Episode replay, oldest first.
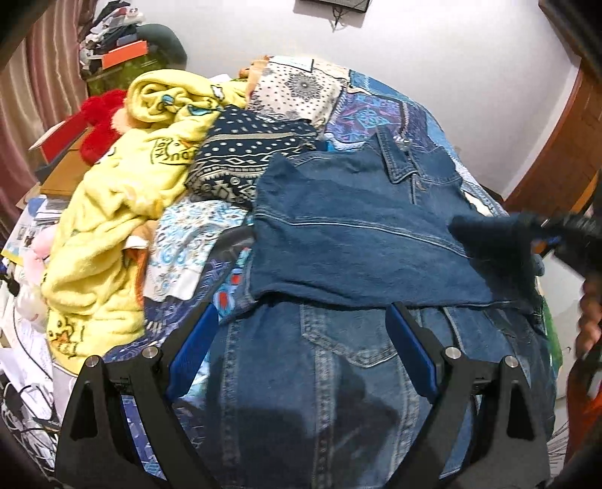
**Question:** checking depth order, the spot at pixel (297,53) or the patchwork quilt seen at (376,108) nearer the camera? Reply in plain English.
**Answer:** The patchwork quilt seen at (376,108), by the look of it.

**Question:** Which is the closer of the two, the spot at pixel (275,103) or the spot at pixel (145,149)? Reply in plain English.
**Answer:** Going with the spot at pixel (145,149).

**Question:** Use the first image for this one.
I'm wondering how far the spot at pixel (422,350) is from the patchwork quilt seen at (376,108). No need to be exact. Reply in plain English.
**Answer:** I get 64 centimetres.

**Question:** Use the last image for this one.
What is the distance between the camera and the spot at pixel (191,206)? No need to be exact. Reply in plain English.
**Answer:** The camera is 29 centimetres from the spot at pixel (191,206).

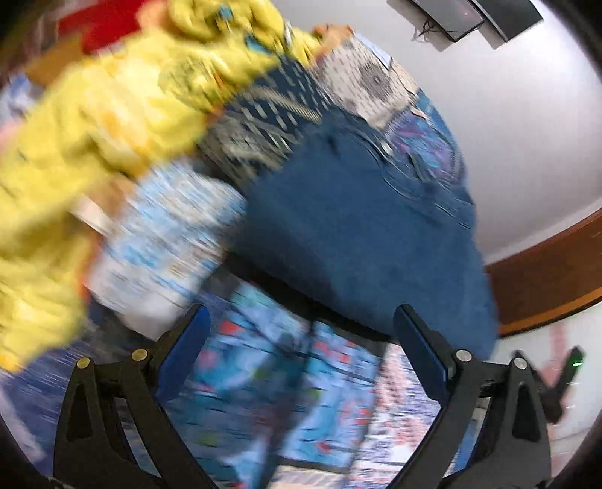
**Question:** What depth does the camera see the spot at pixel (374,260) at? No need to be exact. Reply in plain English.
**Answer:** Looks like 20 centimetres.

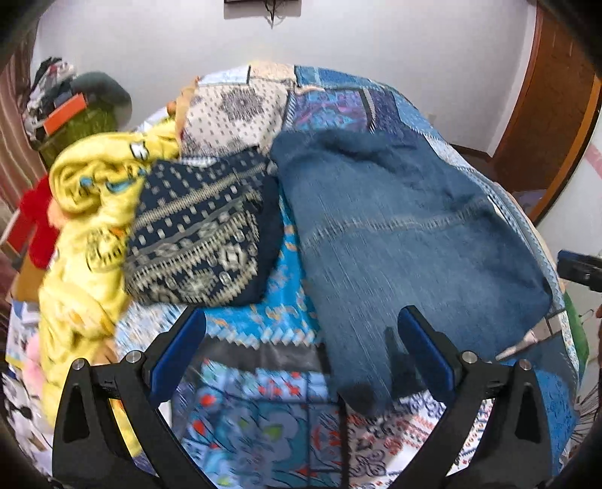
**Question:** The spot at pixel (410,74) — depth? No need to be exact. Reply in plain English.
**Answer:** The depth is 110 centimetres.

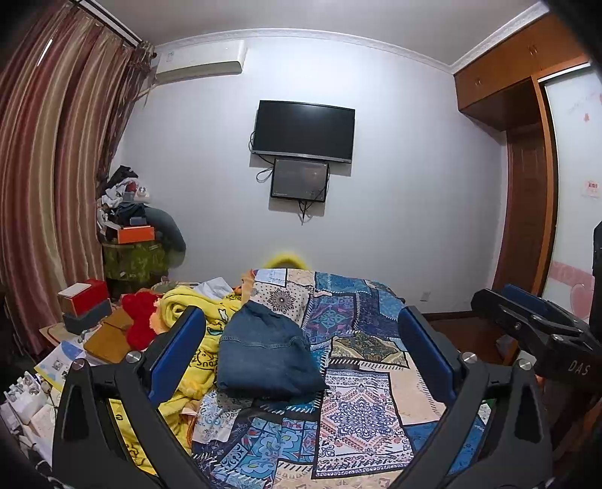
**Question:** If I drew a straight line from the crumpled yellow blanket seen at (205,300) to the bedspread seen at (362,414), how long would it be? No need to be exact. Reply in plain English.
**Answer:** My estimate is 54 centimetres.

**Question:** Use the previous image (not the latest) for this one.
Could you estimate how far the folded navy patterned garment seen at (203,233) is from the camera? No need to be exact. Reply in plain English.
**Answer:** That's 26 centimetres.

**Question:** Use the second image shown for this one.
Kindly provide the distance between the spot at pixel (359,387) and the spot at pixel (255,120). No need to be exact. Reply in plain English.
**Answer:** I get 24 centimetres.

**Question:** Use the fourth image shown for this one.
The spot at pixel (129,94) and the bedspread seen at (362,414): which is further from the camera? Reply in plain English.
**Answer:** the spot at pixel (129,94)

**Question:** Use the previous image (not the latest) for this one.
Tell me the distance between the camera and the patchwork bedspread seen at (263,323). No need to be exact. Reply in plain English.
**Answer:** I'd estimate 22 centimetres.

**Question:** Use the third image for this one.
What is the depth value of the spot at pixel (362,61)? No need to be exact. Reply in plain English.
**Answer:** Its depth is about 104 centimetres.

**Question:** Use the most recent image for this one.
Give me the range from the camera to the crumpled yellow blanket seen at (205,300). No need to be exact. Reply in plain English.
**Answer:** The depth is 66 centimetres.

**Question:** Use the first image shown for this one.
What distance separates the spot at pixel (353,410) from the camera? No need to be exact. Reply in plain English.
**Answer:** I'd estimate 12 centimetres.

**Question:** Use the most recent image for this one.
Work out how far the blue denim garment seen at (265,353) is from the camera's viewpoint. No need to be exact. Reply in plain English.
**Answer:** Somewhere near 48 centimetres.

